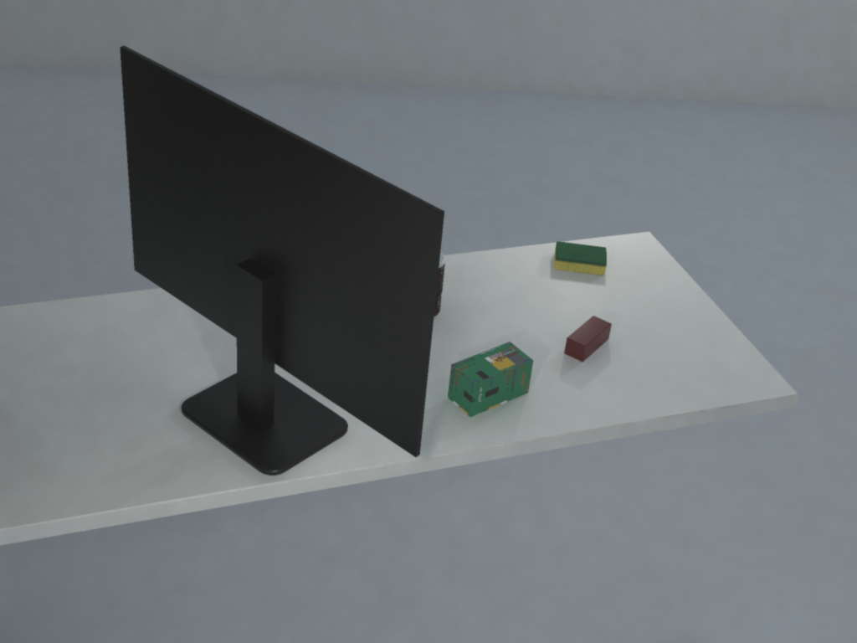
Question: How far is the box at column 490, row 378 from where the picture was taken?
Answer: 1.91 m

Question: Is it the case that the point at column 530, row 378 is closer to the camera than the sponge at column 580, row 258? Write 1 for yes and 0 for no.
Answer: 1

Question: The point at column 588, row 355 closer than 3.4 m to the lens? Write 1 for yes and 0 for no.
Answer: 1

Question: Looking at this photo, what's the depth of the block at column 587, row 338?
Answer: 2.07 m

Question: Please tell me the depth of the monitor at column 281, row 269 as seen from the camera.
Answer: 1.70 m

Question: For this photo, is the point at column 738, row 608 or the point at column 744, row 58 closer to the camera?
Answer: the point at column 738, row 608

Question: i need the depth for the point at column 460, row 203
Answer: 3.97 m

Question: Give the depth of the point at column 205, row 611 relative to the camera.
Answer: 2.50 m

